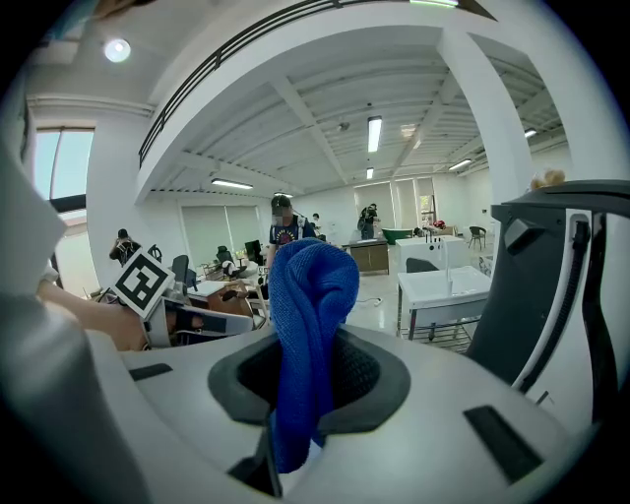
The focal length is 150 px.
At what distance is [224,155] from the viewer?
2277mm

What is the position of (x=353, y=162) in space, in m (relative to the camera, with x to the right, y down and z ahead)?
(1.182, -2.491, 3.837)

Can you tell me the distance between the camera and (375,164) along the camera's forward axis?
13.344 ft

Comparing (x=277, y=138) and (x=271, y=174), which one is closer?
(x=277, y=138)

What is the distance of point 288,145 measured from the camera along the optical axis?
2.479 metres

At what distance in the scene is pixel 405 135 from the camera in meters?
2.335

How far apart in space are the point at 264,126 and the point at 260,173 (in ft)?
6.187

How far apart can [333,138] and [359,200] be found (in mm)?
2629

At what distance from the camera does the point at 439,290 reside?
77.1cm

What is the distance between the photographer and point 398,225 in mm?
4561

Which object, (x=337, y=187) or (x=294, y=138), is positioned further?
(x=337, y=187)

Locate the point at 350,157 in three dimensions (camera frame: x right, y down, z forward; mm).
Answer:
(1005, -2411, 3486)

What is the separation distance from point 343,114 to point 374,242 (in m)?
2.287

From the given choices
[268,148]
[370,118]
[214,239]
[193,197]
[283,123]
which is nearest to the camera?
[370,118]

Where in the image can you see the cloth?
(307,325)

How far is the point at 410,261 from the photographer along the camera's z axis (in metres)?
1.420

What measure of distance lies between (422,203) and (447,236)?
84.35 inches

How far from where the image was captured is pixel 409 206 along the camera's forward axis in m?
4.361
